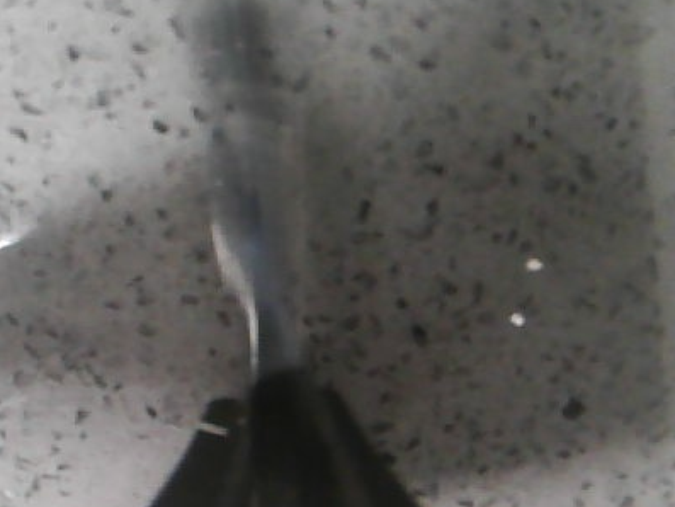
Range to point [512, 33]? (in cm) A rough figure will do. 12
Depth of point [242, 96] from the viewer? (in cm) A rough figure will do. 11
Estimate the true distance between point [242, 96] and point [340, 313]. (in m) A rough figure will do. 0.03
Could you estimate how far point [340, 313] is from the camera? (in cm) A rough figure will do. 12
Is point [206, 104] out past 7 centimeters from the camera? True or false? True
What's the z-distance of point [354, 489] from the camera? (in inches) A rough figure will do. 3
